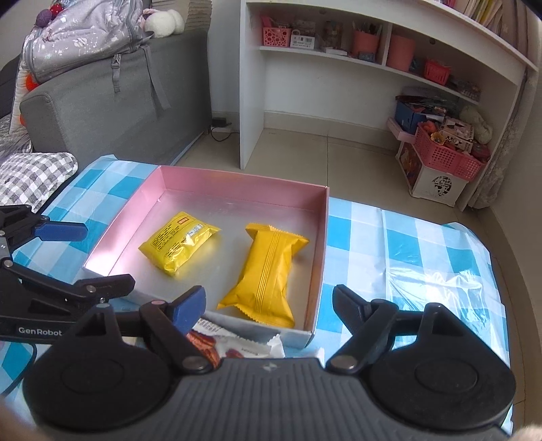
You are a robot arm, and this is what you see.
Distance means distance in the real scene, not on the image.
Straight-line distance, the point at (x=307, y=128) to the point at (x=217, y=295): 111.3 cm.
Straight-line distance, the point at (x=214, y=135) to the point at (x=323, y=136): 53.3 cm.
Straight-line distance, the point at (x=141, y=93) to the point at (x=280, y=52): 66.4 cm.
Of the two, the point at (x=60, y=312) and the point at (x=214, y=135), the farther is the point at (x=214, y=135).
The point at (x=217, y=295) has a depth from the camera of 25.8 cm.
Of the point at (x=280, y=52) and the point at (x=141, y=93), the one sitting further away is the point at (x=280, y=52).
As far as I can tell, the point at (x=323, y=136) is 117.8 cm from the camera.
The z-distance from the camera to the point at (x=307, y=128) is 117.7 cm.
